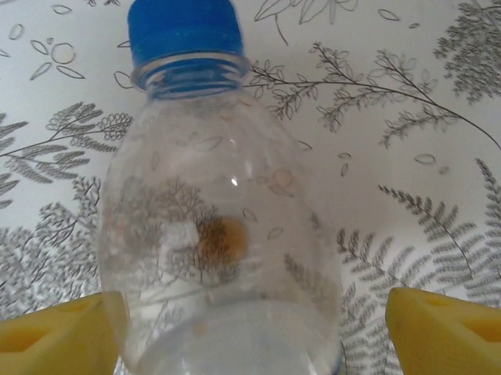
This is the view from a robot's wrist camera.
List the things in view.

A clear plastic bottle with a blue cap, a pale surface with a leafy print, and two yellow gripper fingers are in view.

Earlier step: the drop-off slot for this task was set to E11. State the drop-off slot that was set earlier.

The drop-off slot was set to E11.

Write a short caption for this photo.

A clear bottle with a blue cap sits between yellow gripper fingers over a leaf-patterned surface.

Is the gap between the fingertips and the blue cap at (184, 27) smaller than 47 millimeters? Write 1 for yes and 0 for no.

0

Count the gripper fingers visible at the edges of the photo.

Two fingers

